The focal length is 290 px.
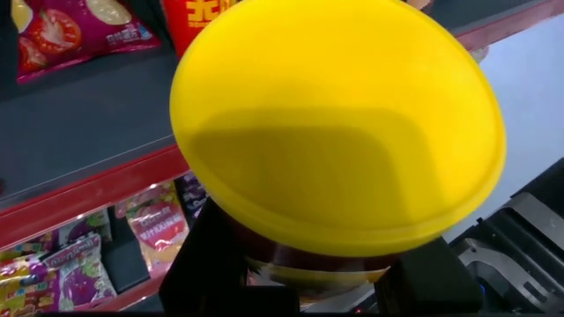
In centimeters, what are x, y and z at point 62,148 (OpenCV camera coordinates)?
(-22.6, -1.7, 29.2)

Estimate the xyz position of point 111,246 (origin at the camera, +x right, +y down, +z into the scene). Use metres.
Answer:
(-0.382, 0.185, 0.639)

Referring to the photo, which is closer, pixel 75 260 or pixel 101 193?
pixel 101 193

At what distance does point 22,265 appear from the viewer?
59.6 centimetres

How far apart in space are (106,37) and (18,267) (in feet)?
1.825

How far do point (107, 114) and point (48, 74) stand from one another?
0.114 metres

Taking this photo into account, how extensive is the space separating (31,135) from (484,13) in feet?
2.119

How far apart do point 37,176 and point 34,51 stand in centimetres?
15.9

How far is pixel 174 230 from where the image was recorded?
0.643 metres

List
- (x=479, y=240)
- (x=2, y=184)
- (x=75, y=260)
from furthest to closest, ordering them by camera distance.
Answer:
1. (x=75, y=260)
2. (x=479, y=240)
3. (x=2, y=184)

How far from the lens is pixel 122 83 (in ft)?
1.133

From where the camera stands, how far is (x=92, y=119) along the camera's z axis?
314 millimetres

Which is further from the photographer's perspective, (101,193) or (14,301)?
(14,301)

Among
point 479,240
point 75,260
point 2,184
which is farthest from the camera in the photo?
point 75,260

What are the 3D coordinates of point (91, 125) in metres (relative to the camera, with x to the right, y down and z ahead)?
(-0.207, -0.043, 0.309)

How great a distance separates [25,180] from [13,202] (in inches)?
0.89

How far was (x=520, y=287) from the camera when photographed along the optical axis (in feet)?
1.313

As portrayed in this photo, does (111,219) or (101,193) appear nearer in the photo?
(101,193)

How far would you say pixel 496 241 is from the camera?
17.23 inches

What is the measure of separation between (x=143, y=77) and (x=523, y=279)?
584 mm

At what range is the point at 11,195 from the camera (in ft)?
0.860

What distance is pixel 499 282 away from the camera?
0.408 meters

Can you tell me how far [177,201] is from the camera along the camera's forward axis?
0.665 metres
